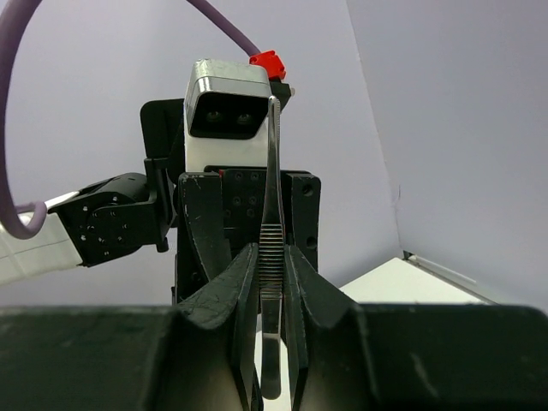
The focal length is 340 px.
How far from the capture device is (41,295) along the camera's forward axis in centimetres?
61.7

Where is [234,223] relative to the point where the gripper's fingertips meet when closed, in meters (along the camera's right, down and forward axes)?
(-0.020, -0.007, 0.057)

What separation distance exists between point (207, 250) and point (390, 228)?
2.532 feet

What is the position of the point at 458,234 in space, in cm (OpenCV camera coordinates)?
(38.7, 6.2, 69.5)

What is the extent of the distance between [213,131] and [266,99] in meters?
0.040

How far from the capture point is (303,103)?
2.322 ft

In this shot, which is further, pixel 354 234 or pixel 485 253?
pixel 354 234

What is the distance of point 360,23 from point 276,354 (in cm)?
71.7

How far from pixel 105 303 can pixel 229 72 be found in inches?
26.47

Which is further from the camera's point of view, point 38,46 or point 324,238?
point 324,238

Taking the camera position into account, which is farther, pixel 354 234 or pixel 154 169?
pixel 354 234

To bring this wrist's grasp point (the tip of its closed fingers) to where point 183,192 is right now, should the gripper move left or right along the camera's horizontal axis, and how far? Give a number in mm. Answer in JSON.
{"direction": "left", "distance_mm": 43}

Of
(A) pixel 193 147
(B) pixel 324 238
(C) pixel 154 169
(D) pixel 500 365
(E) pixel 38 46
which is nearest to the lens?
(D) pixel 500 365

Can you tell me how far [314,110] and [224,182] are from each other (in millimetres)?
565

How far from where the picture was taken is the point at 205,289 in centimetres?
9.3

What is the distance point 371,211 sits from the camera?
32.91 inches

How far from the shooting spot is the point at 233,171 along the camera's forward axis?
202mm

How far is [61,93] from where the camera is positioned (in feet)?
1.749

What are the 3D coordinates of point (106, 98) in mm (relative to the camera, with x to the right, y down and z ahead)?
(-275, -177, 556)

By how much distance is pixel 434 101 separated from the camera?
0.602 m

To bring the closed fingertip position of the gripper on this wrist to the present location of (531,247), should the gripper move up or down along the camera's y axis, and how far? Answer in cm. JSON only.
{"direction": "down", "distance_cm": 5.3}

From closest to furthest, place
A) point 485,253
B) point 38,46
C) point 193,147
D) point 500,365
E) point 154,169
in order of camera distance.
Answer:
point 500,365 → point 193,147 → point 154,169 → point 38,46 → point 485,253

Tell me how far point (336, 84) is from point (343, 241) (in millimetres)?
365

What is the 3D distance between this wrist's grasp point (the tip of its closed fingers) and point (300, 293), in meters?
0.061

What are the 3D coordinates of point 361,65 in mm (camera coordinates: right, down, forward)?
(196, -304, 734)

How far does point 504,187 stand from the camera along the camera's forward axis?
0.550 meters

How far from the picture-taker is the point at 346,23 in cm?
69.8
